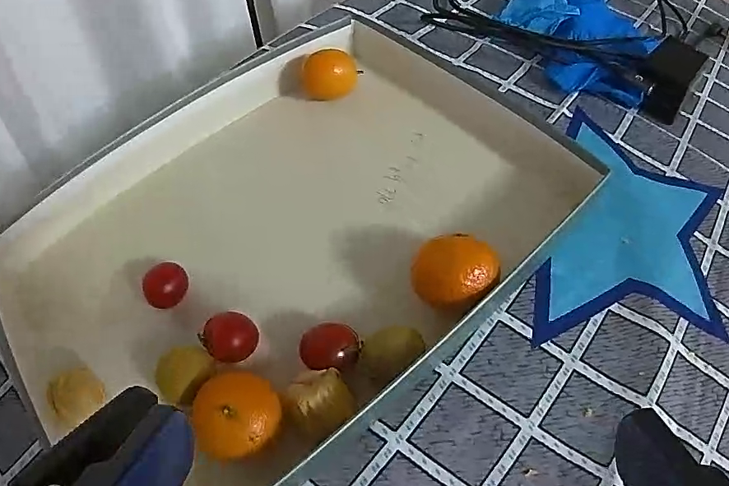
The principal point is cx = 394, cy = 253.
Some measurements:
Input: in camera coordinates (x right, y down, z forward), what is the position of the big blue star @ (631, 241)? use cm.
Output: (12.7, -1.2, 25.8)
